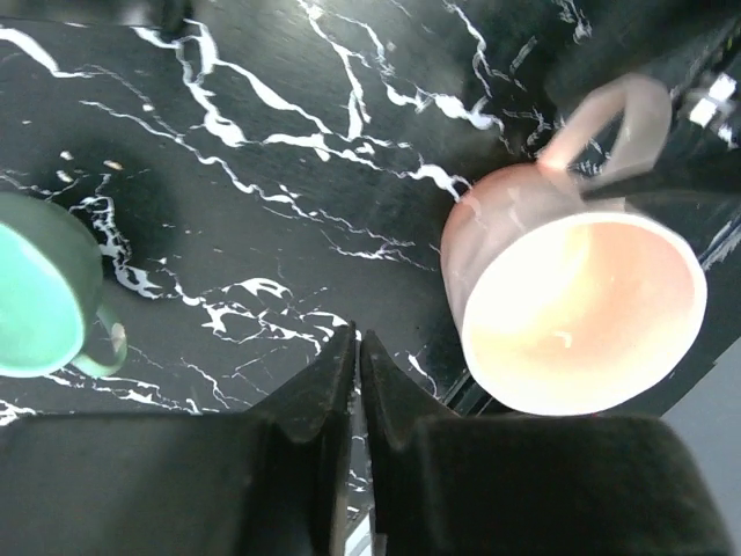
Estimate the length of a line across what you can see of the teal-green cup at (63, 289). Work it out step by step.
Actual size ≈ 8.1 cm
Endpoints: (63, 210), (63, 366)
Apparent size = 366 − 210 = 156 px
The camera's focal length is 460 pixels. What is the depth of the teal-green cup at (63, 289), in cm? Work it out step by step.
Distance from the camera = focal length × actual size ÷ apparent size = 460 × 8.1 ÷ 156 = 23.9 cm
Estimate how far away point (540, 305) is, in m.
0.240
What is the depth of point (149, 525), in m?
0.029
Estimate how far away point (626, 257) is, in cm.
19.2
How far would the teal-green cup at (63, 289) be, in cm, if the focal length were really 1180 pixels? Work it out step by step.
Distance from the camera = focal length × actual size ÷ apparent size = 1180 × 8.1 ÷ 156 = 61.3 cm
